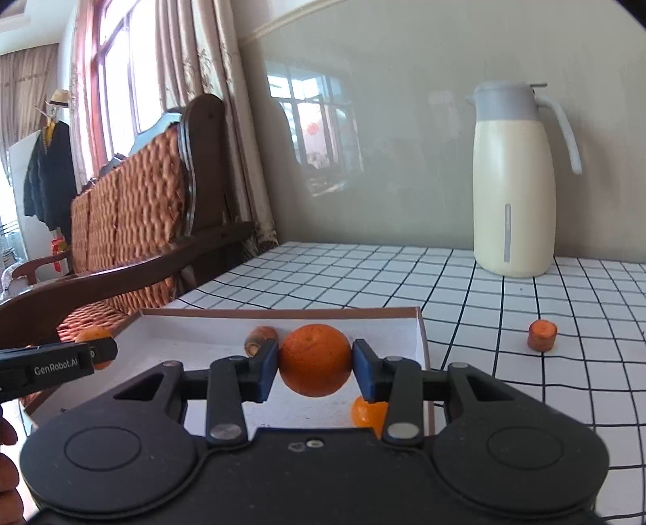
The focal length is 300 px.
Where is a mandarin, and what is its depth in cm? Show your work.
Location: (315, 358)
Opposite edges: (315, 324), (315, 397)
Span in pixels = 397 - 324 = 73 px
Physical span ~ 3.1 cm
Distance = focal length * physical span / span in pixels = 300 * 3.1 / 73 = 12.7 cm
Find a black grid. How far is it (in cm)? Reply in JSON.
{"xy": [479, 314], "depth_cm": 30.0}
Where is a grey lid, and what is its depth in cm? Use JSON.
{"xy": [501, 99], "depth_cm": 28.6}
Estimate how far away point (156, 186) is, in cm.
66.6
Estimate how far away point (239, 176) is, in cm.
69.3
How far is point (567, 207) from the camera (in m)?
0.372
